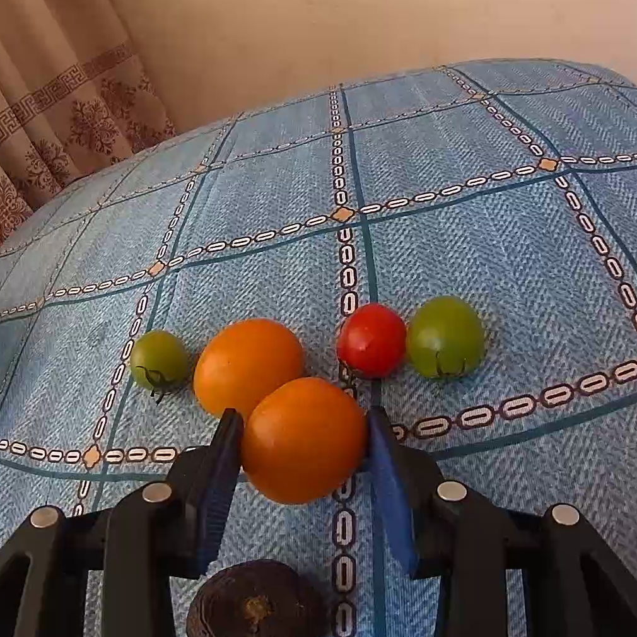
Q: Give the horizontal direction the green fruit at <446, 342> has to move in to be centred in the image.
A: left
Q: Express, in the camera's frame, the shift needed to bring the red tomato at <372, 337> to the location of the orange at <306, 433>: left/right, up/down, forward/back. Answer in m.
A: 0.023 m left; 0.025 m down; 0.032 m back
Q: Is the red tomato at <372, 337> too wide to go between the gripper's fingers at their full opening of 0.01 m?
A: yes
